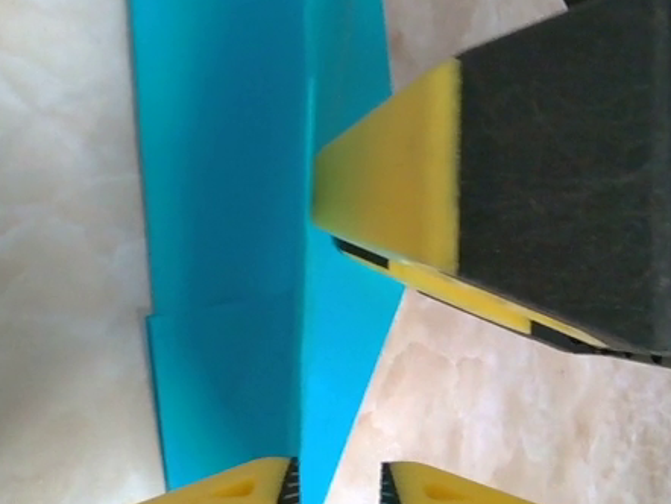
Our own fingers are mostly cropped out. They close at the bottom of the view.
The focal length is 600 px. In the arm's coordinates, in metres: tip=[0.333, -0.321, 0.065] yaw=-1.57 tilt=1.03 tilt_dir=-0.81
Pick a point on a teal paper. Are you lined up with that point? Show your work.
Teal paper: pixel (260, 37)
Where the gripper would land if it went straight down: (160, 459)
Gap right in the picture ≈ 0.021 m
Gap up in the picture ≈ 0.105 m
Picture right, in the arm's axes = (cos(yaw), sin(yaw)) = (cos(-1.57), sin(-1.57)) = (0.001, -1.000)
Picture up, in the arm's axes = (-sin(yaw), cos(yaw)) = (1.000, 0.001)
Move = gap right * picture right + gap up * picture up = 0.021 * (0.001, -1.000) + 0.105 * (1.000, 0.001) = (0.105, -0.021) m
Target = tip + move = (0.333, -0.321) + (0.105, -0.021) = (0.438, -0.342) m
Distance to move = sqrt(0.105^2 + (-0.021)^2) = 0.107 m
Lined up (within 0.02 m)? 0.107 >= 0.02, so no
